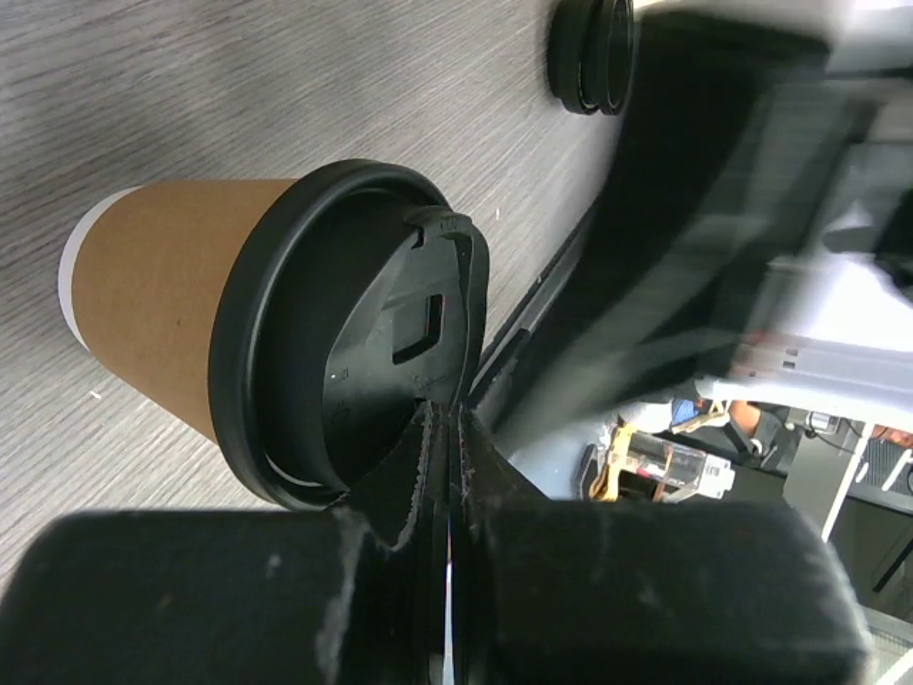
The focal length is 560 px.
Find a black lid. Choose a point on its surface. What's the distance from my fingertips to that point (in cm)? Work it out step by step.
Where the fingertips would meet: pixel (445, 414), depth: about 14.9 cm
Black lid: pixel (350, 320), depth: about 10.9 cm
Forward = object depth - fingertip depth = 10.9 - 14.9 = -4.0 cm
Right of the fingertips: about -1.8 cm
Down from the fingertips: about -2.3 cm
Straight-line distance = sqrt(forward^2 + right^2 + down^2) = sqrt((-4.0)^2 + (-1.8)^2 + (-2.3)^2) = 5.0 cm
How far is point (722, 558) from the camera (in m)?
0.033
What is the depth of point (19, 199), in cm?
14.4
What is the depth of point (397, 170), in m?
0.131
